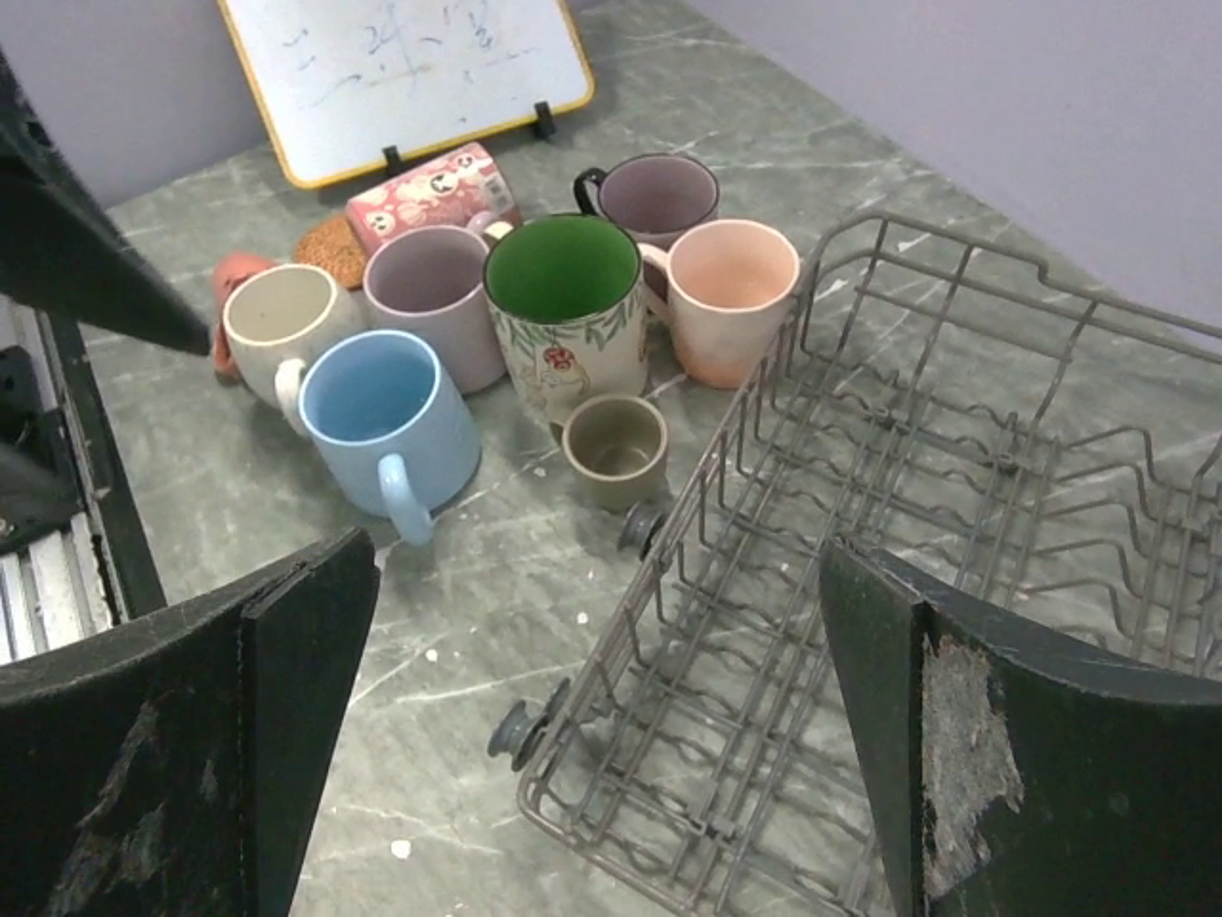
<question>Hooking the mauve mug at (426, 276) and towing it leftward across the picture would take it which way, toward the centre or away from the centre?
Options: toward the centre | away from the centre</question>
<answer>away from the centre</answer>
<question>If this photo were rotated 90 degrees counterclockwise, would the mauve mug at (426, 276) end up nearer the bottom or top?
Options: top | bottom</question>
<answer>bottom</answer>
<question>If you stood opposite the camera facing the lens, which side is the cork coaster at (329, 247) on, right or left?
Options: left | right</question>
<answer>right</answer>
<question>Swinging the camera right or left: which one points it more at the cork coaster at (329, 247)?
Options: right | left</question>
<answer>left</answer>
